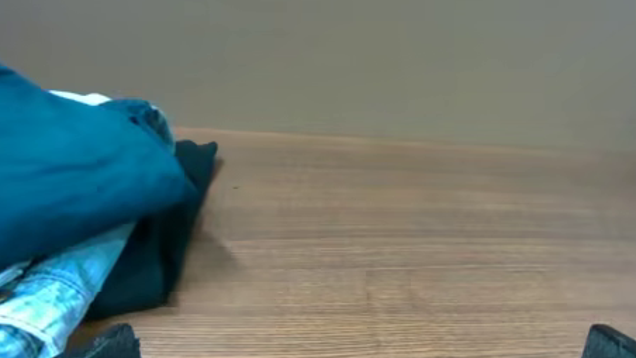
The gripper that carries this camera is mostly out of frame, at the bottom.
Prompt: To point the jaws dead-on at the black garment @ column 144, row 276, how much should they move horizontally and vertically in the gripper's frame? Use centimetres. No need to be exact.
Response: left 15; down 12

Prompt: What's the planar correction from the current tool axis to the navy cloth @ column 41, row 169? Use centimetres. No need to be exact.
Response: left 20; down 4

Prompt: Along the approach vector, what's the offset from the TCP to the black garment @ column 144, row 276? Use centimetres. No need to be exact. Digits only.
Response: 18

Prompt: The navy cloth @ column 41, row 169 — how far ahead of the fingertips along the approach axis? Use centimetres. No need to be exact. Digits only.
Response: 18

